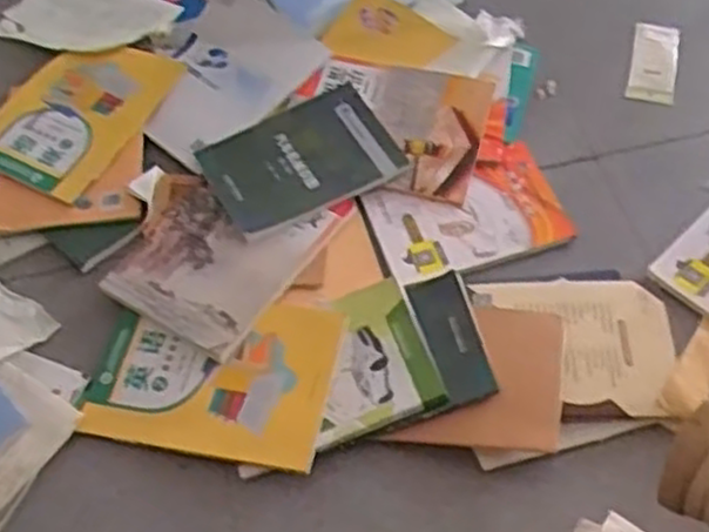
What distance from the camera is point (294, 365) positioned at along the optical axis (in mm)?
1024

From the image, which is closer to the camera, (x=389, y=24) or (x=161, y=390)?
(x=161, y=390)

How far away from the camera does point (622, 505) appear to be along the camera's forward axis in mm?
972

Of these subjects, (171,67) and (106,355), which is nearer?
(106,355)

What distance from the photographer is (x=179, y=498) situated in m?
0.961

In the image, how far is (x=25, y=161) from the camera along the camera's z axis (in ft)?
3.874

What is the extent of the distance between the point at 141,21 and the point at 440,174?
66.0 centimetres

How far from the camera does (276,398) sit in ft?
3.287

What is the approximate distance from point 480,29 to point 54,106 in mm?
613

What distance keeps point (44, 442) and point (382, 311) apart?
41.3 cm

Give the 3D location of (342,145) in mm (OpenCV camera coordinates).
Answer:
(-17, -165, 1195)

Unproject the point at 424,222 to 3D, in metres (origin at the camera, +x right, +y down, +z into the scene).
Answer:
(0.090, -0.056, 1.129)

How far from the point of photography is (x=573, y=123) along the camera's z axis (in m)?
1.220

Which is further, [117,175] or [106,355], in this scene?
[117,175]

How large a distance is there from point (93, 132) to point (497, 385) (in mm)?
661

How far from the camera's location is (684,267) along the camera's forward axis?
1087 millimetres

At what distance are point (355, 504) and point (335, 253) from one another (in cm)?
31.2

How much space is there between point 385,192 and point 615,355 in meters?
0.362

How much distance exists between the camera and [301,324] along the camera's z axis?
105.5cm

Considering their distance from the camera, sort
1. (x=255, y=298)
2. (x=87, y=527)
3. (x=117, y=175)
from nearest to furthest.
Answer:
(x=87, y=527), (x=255, y=298), (x=117, y=175)

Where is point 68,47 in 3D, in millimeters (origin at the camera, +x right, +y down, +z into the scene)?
(-446, -341, 1371)

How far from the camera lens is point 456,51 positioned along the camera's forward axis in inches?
49.62

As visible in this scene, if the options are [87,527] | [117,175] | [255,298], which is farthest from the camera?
[117,175]
